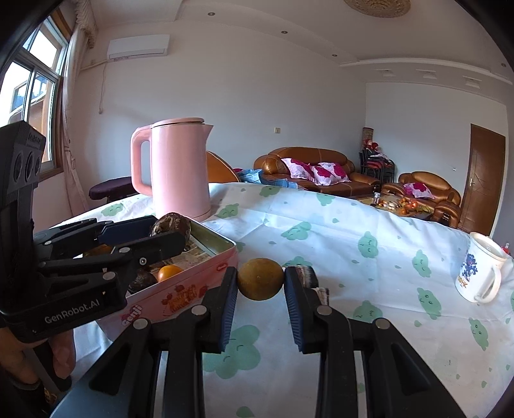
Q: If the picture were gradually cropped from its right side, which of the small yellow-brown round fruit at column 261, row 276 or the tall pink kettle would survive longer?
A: the tall pink kettle
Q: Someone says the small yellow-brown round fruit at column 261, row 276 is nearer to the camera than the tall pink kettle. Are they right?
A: yes
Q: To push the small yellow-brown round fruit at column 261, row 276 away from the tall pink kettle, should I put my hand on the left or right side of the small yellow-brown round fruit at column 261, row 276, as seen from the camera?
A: left
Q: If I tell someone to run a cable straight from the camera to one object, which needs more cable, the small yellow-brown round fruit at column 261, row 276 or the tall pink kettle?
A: the tall pink kettle
